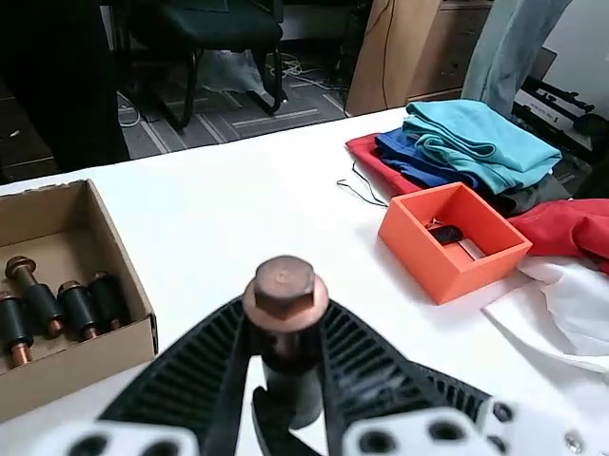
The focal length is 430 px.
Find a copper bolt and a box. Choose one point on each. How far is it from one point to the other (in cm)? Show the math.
Copper bolt: pixel (22, 355), depth ≈ 29.0 cm
Box: pixel (444, 270), depth ≈ 38.3 cm
Difference across the image ≈ 31.9 cm
Depth difference = 38.3 − 29.0 = 9.3 cm
Distance = √(difference across the image² + depth difference²) = √(31.9² + 9.3²) = 33.2 cm
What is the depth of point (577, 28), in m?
2.00
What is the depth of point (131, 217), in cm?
40.8
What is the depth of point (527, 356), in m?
0.38
